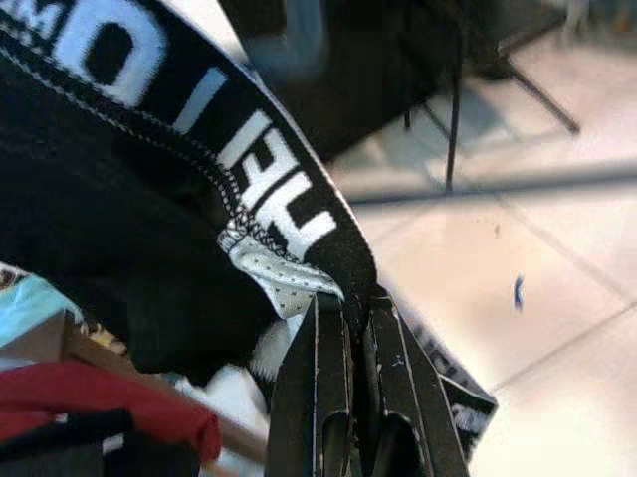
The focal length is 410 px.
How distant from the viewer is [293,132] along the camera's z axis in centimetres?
10.0

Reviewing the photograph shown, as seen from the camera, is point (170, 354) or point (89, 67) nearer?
point (89, 67)

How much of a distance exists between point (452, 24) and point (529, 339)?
0.731m

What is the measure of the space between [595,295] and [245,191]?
1.012 m

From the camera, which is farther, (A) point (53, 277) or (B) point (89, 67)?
(A) point (53, 277)

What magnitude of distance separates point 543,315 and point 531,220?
0.268 metres

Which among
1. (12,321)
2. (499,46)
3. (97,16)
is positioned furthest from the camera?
(499,46)

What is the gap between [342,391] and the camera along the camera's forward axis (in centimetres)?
6.8

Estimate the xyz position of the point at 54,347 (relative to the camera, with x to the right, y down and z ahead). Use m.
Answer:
(-0.325, 0.134, 0.487)

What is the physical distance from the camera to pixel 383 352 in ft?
0.244

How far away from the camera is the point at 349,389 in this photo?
0.069 m

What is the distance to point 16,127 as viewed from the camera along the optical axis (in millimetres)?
103

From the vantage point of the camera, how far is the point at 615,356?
0.817 metres

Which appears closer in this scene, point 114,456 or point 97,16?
point 97,16

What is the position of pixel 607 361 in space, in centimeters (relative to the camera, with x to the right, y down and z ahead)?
(57.7, 25.3, 81.7)

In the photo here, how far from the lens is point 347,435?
66 millimetres

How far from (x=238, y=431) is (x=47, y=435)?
48.3cm

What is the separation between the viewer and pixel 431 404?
67 mm

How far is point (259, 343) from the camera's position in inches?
5.60

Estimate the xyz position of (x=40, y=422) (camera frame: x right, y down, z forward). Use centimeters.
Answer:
(-24.3, 16.0, 34.6)

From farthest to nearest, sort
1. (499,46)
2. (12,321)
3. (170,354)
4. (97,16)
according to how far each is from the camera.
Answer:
1. (499,46)
2. (12,321)
3. (170,354)
4. (97,16)

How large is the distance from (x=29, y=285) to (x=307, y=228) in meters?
0.839
